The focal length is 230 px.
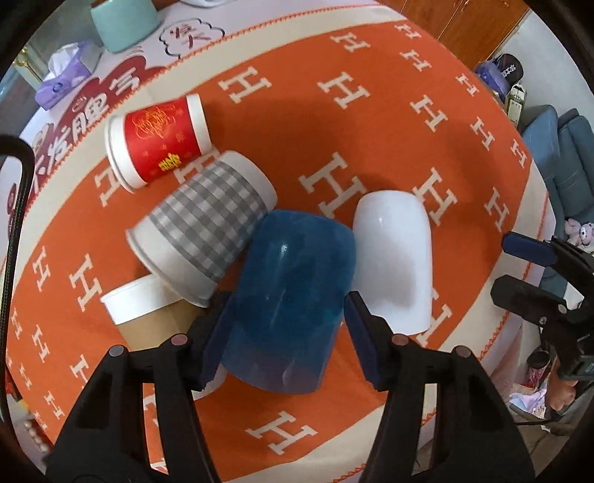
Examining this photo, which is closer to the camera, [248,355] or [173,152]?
[248,355]

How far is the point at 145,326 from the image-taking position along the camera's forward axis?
106 millimetres

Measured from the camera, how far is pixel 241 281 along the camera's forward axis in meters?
0.129

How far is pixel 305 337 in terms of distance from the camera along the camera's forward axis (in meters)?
0.113

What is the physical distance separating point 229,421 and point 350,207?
0.225 m

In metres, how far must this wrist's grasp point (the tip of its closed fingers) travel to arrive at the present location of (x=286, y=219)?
0.043

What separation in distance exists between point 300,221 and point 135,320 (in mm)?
115

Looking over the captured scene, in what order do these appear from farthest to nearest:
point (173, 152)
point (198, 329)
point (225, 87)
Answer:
point (225, 87), point (173, 152), point (198, 329)

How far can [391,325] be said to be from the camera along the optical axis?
0.391ft

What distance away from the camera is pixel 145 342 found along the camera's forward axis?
10.6 cm

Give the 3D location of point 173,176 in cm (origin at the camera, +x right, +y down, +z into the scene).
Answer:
(-10.8, -5.3, 18.4)

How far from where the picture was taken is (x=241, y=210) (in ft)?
0.430

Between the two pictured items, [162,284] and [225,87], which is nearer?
[162,284]

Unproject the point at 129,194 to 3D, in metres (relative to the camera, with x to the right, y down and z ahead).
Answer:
(-0.157, -0.039, 0.179)

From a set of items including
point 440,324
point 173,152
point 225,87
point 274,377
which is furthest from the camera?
point 225,87

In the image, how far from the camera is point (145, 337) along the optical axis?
106 mm

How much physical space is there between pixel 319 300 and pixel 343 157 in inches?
5.33

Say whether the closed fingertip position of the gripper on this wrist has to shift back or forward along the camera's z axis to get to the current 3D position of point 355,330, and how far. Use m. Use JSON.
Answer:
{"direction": "back", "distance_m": 0.034}

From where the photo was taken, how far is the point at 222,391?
6.14 inches

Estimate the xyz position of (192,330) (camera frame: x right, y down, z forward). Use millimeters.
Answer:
(-41, 40, 82)

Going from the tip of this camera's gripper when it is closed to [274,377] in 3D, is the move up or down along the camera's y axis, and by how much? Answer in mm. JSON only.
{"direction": "down", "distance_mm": 42}

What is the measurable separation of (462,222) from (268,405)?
0.262m

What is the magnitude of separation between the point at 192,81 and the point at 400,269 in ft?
0.922

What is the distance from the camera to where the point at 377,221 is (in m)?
0.134

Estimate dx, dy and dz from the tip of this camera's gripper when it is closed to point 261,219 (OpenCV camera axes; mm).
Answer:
(-18, -44, 12)

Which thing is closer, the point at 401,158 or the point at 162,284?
the point at 162,284

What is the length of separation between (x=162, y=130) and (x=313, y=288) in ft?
0.488
